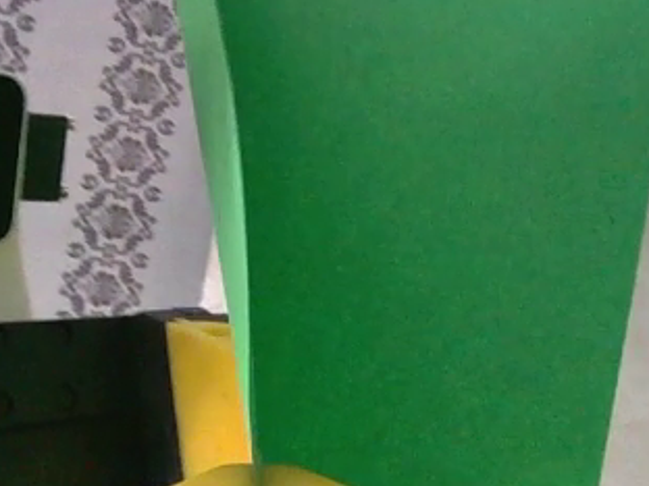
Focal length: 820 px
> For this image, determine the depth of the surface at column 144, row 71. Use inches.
The surface at column 144, row 71 sits about 27.3 inches away.
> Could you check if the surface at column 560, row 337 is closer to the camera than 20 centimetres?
yes
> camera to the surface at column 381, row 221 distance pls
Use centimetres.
About 10.6 centimetres from the camera.
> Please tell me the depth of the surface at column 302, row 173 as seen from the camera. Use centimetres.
10.2 centimetres from the camera.
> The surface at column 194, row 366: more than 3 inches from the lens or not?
yes
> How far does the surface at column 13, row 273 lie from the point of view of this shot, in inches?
About 7.7 inches from the camera.
